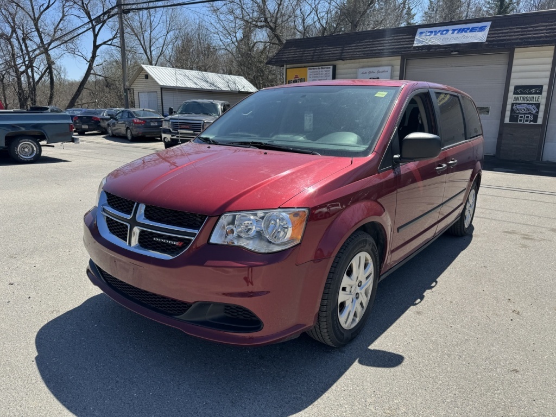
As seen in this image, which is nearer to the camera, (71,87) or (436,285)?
(436,285)

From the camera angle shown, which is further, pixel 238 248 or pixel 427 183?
pixel 427 183

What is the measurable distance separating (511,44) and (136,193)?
13.8m

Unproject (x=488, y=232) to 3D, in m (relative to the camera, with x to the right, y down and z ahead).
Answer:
(2.99, 0.34, 5.80)

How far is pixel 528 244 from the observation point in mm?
5246

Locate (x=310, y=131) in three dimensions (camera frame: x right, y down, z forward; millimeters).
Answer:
(274, -657, 3467)

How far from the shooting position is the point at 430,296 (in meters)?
3.74

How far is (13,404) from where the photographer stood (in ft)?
7.39

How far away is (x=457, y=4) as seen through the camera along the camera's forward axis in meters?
34.7

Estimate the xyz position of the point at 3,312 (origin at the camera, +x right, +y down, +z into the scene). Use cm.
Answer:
(-216, 82, 322)

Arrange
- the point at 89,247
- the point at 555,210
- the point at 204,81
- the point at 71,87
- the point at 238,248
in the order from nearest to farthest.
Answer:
the point at 238,248, the point at 89,247, the point at 555,210, the point at 204,81, the point at 71,87

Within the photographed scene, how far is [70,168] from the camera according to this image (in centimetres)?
1063

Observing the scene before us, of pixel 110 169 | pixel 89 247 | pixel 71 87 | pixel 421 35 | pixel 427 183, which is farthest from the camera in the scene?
pixel 71 87

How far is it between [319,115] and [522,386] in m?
2.45

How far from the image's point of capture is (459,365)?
271 cm

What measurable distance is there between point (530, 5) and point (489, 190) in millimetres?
38688

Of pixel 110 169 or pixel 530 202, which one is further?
pixel 110 169

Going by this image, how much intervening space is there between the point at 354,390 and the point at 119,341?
163cm

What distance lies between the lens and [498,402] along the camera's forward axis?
2.37 meters

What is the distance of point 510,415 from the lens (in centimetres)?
226

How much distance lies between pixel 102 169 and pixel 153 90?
68.0 ft

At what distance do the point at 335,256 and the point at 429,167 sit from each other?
167 centimetres

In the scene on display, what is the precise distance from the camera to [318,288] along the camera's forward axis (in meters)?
2.44
